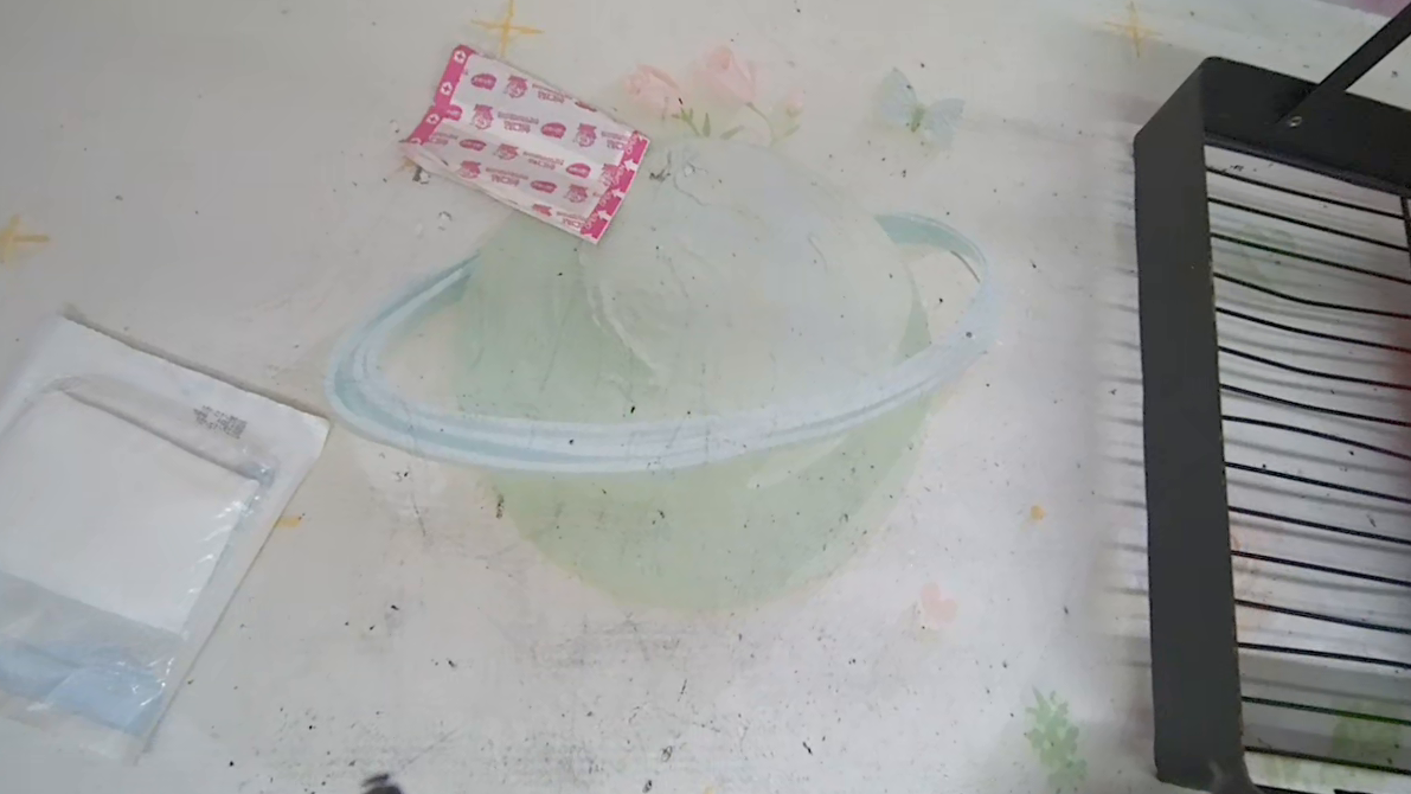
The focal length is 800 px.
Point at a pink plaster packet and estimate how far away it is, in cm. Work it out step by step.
Location: (504, 132)
Edge pixels: (432, 101), (626, 192)
Span in the image = sqrt((626 - 432)^2 + (192 - 101)^2) = 214 px
Actual span: about 8.8 cm
Distance = focal length * actual span / span in the image = 800 * 8.8 / 214 = 32.9 cm
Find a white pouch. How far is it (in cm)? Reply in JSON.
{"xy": [46, 596], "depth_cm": 25.8}
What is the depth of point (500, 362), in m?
0.313
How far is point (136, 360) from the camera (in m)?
0.285
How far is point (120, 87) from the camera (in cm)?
31.5
